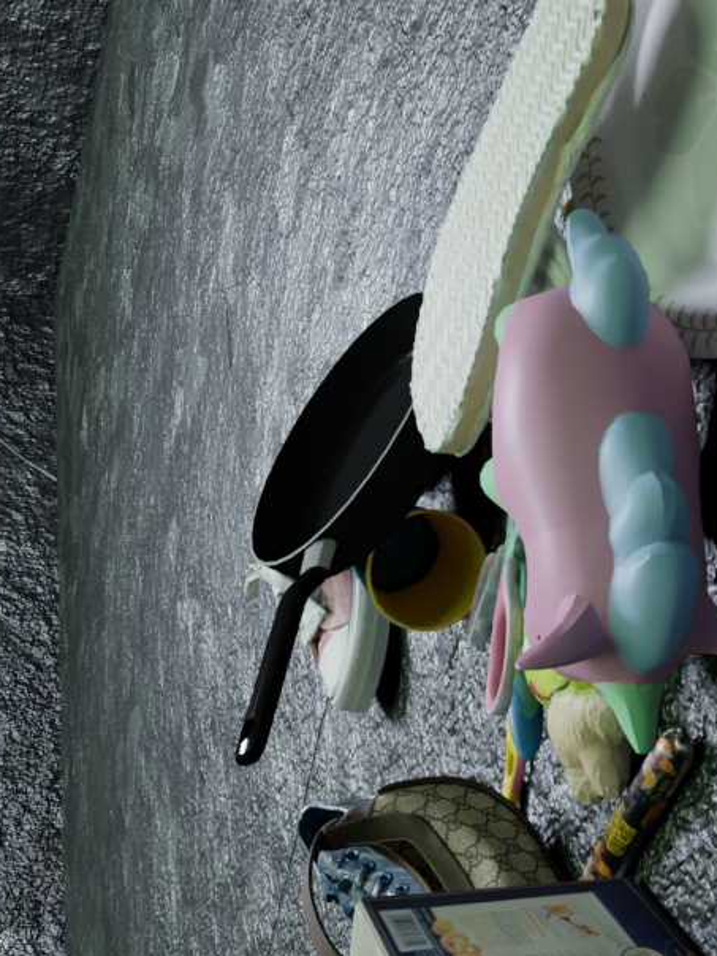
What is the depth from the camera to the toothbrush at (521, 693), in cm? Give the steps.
Edge pixels: (524, 547), (524, 760)
Actual size across the line of sight ≈ 12.2 cm
Apparent size = 760 − 547 = 213 px
Focal length ≈ 1450 px
Distance from the camera = focal length × actual size / apparent size = 1450 × 12.2 / 213 = 83.1 cm
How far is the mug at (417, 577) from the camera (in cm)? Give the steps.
Edge pixels: (363, 567), (483, 566)
Actual size across the line of sight ≈ 7.9 cm
Apparent size = √((483 − 363)² + (567 − 566)²) = 120 px
Distance from the camera = focal length × actual size / apparent size = 1450 × 7.9 / 120 = 95.5 cm
